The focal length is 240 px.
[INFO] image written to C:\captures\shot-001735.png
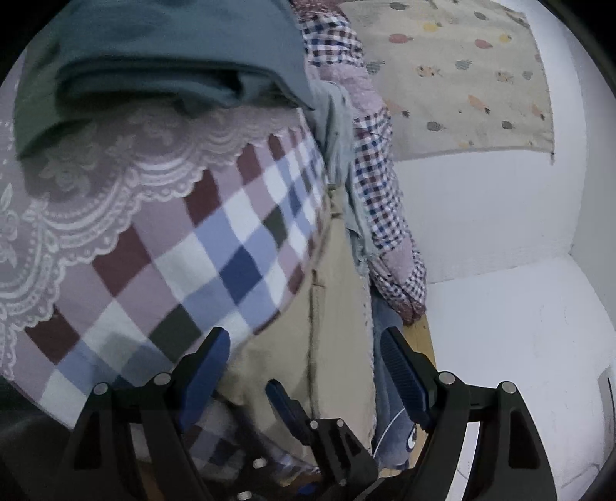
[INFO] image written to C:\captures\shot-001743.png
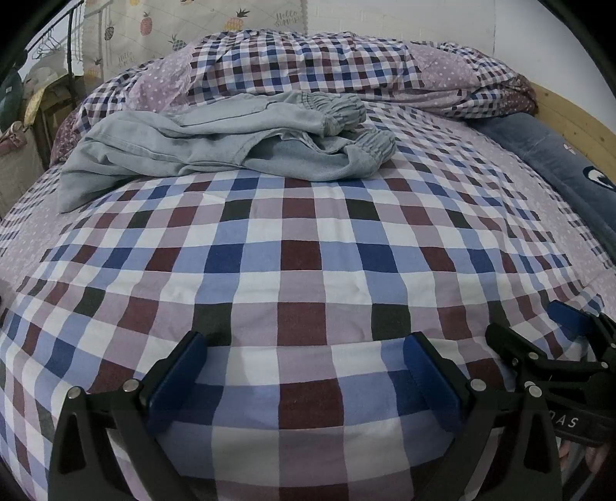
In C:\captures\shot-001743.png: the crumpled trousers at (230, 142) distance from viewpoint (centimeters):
21
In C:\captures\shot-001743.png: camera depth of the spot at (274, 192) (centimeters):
19
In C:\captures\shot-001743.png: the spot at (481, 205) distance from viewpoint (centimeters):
21
